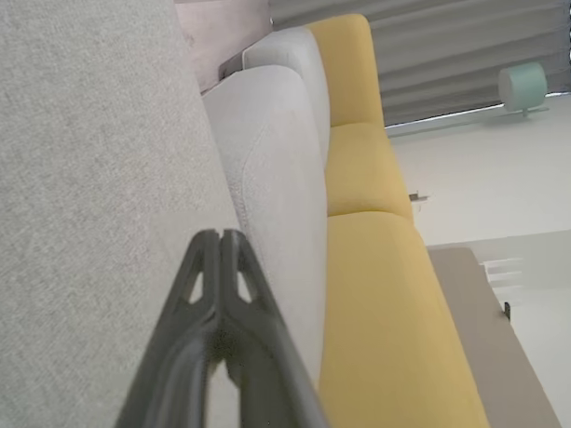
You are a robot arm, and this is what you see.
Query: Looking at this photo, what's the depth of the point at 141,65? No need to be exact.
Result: ~26 cm
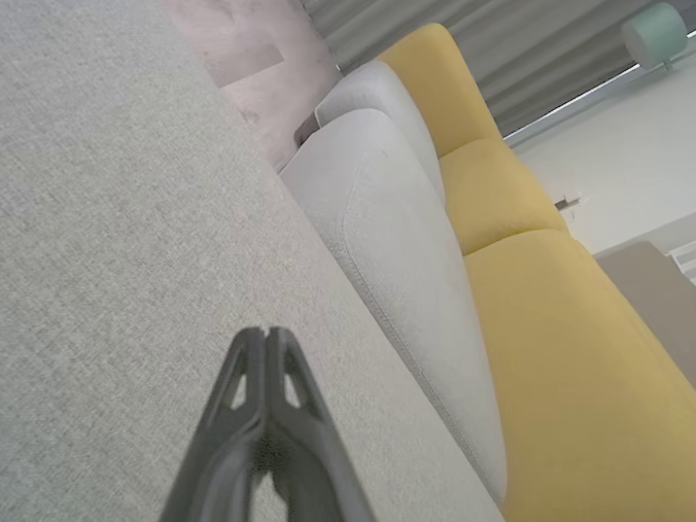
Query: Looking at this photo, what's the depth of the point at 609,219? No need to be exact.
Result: ~212 cm
